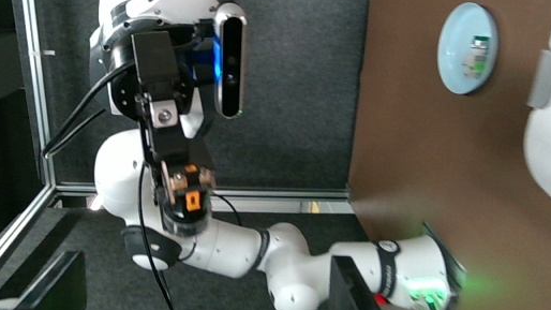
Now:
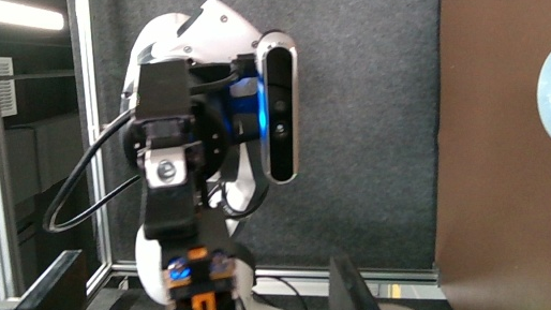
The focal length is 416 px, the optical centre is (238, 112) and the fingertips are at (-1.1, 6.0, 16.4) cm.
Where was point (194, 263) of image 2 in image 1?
[189, 174]
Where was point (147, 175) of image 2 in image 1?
[152, 119]
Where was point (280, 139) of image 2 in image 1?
[230, 85]
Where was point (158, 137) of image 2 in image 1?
[156, 93]
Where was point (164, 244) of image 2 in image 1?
[168, 163]
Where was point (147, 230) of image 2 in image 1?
[156, 156]
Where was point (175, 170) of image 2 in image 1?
[171, 115]
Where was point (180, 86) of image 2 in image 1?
[169, 55]
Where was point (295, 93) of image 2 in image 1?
[243, 49]
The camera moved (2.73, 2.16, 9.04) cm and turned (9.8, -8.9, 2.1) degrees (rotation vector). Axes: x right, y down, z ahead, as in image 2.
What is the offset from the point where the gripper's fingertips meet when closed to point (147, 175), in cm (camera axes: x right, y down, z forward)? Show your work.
In image 1: (152, 119)
Lens distortion: small
Corrected for the turn = (152, 119) rotated by (-9.8, 8.9, -2.1) degrees = (219, 192)
Shift in x = 219 - 147 = 72 px
Pixels from centre = 219 - 238 = -19 px
Depth = (focal length * move right - pixels from centre * move ahead) / shift = (416 * 2.73 - (-19) * 9.04) / 72 = (1135.68 - (-171.76)) / 72 = 1307.44 / 72 = 18.2 cm
Right of the camera = (x - centre x) * depth / focal length = (147 - 238) * 18.2 / 416 = -4.0 cm
Down from the camera = (y - centre y) * depth / focal length = (175 - 112) * 18.2 / 416 = 2.8 cm
Offset = (right, down, depth) - fingertips = (-4.0, 2.8, 18.2) - (-1.1, 6.0, 16.4) = (-2.9, -3.2, 1.8) cm
Between the fingers? no
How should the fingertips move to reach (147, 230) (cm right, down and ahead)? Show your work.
In image 1: (156, 156)
Lens distortion: small
Corrected for the turn = (156, 156) rotated by (-9.8, 8.9, -2.1) degrees = (223, 231)
Shift in x = 223 - 147 = 76 px
Pixels from centre = 223 - 238 = -15 px
Depth = (focal length * move right - pixels from centre * move ahead) / shift = (416 * 2.73 - (-15) * 9.04) / 76 = (1135.68 - (-135.6)) / 76 = 1271.28 / 76 = 16.7 cm
Right of the camera = (x - centre x) * depth / focal length = (147 - 238) * 16.7 / 416 = -3.7 cm
Down from the camera = (y - centre y) * depth / focal length = (230 - 112) * 16.7 / 416 = 4.7 cm
Offset = (right, down, depth) - fingertips = (-3.7, 4.7, 16.7) - (-1.1, 6.0, 16.4) = (-2.6, -1.3, 0.3) cm
Between the fingers? maybe
